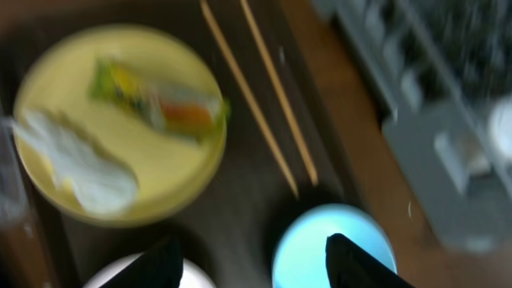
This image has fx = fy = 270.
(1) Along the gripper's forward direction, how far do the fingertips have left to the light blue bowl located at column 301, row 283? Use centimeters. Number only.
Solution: 11.7
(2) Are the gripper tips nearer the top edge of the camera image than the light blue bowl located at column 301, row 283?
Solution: yes
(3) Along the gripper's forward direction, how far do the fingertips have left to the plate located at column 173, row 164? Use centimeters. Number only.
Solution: 16.8
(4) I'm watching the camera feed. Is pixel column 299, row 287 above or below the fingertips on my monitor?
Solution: below
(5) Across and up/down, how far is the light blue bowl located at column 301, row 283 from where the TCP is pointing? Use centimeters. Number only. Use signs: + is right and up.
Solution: +5.1, -16.6
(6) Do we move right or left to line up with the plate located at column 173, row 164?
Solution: left
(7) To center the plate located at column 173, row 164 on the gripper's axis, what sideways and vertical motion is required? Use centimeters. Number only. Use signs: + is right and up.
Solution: -7.6, -5.9
